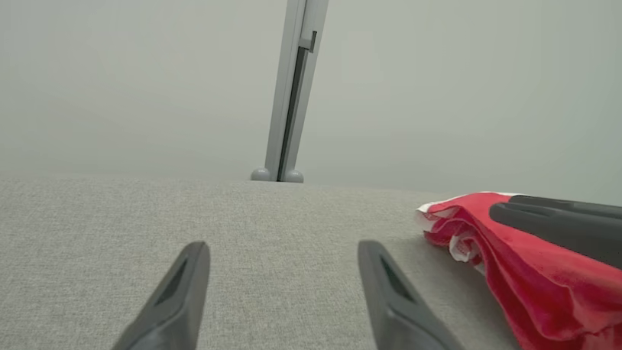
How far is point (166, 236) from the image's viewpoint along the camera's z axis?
28.5 centimetres

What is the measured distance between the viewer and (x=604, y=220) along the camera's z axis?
0.685ft

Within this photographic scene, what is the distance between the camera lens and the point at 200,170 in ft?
2.468

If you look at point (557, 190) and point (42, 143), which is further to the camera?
point (557, 190)

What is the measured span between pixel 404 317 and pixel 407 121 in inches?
30.61

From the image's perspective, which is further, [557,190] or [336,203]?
[557,190]

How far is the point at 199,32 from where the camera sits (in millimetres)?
648

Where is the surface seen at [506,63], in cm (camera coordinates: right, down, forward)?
(40.4, -22.7, 81.3)

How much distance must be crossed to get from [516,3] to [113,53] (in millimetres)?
735

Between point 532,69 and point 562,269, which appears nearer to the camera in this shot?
point 562,269

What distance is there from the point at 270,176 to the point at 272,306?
579 millimetres

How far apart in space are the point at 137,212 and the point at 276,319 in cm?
16.6

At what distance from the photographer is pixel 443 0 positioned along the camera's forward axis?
2.385 ft

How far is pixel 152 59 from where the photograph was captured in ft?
2.117

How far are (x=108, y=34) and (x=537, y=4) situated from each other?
78.1 centimetres

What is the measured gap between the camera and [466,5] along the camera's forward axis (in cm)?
74.0

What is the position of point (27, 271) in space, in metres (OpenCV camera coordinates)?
(-0.180, 0.060, 0.222)

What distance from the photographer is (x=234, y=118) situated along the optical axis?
0.726 meters

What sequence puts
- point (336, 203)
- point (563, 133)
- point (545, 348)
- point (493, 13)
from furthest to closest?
point (563, 133)
point (493, 13)
point (336, 203)
point (545, 348)

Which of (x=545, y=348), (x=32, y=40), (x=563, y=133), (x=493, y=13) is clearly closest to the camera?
(x=545, y=348)

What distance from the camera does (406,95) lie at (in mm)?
793

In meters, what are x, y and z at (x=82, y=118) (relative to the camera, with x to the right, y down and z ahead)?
(-0.398, -0.099, 0.651)

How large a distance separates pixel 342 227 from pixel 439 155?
597 millimetres
